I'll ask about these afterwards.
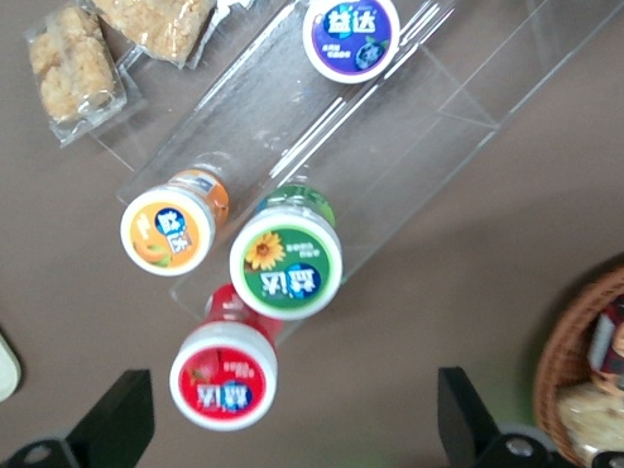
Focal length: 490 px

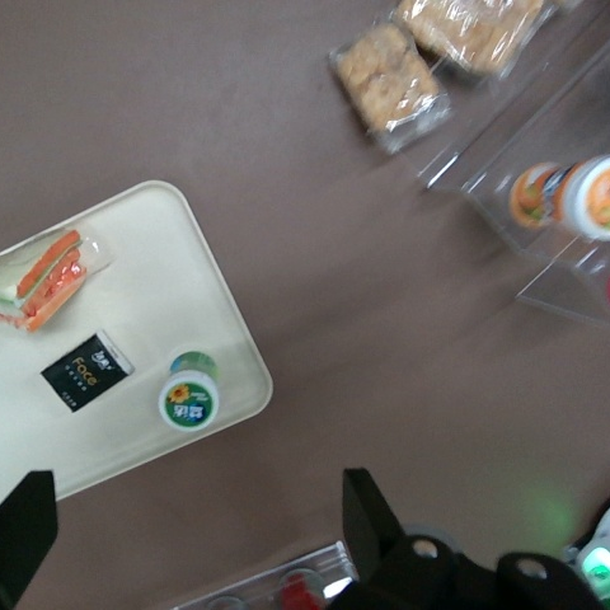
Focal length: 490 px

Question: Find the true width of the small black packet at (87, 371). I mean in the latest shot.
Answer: I'd say 0.071 metres.

